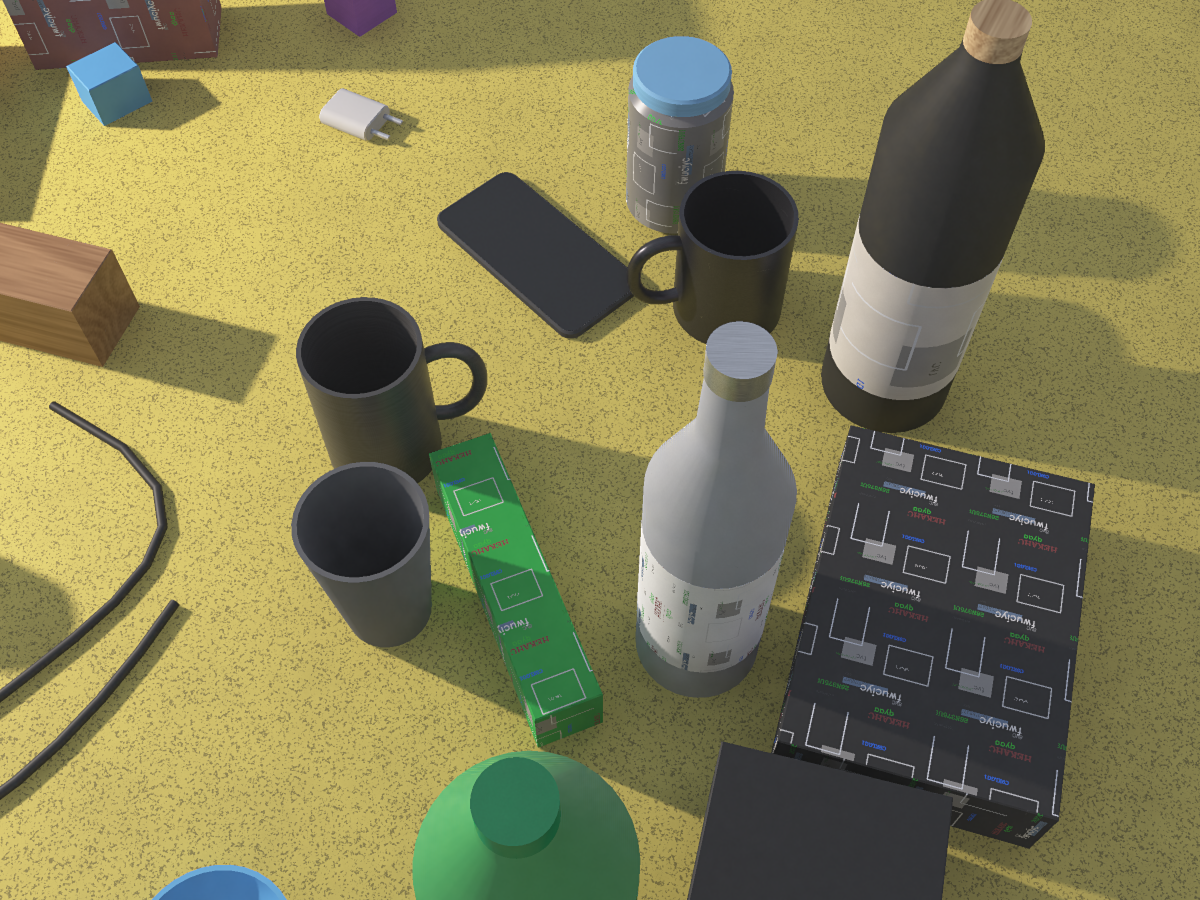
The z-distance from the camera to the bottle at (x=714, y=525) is 0.607 metres.
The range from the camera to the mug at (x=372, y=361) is 0.846 metres.
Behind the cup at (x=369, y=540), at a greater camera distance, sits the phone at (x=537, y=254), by 0.164 metres.
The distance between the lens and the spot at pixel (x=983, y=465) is 0.795 metres.
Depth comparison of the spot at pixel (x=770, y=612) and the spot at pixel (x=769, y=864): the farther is the spot at pixel (x=770, y=612).
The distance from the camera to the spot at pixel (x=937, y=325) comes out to 0.774 metres.
